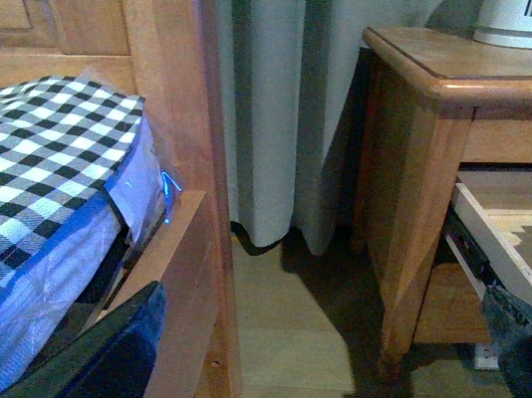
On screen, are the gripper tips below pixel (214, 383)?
No
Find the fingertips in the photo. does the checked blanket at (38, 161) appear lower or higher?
Higher
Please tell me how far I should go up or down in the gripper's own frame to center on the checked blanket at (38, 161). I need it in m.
Down: 0.022 m
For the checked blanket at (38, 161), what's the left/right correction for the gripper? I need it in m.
Left: 0.159 m
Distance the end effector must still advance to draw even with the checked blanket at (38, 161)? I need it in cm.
14.6 cm
